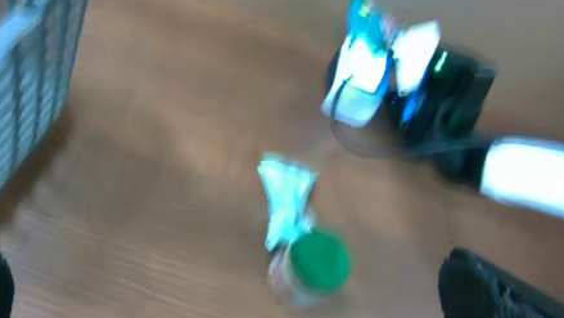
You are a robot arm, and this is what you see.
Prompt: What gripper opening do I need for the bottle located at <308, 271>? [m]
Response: Approximately 0.063 metres.

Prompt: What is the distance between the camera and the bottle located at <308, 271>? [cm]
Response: Close to 43.5 centimetres.

